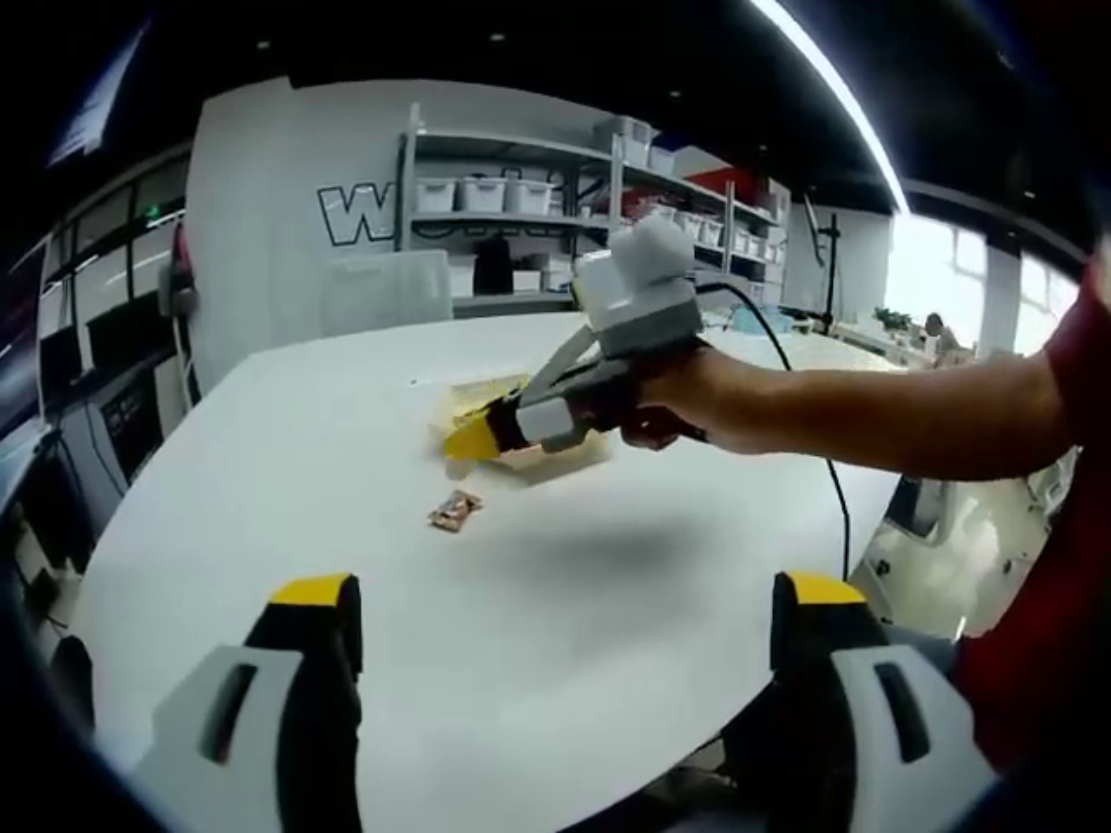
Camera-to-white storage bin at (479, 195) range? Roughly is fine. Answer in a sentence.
The picture puts the white storage bin at (479, 195) at a depth of 77 inches.
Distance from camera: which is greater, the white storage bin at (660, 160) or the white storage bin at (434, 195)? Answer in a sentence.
Between the white storage bin at (434, 195) and the white storage bin at (660, 160), the one that lies farther from the camera is the white storage bin at (660, 160).
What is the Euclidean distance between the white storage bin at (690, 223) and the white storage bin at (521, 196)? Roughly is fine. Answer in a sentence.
Taking depth into account, the white storage bin at (690, 223) and the white storage bin at (521, 196) are 62 inches apart.
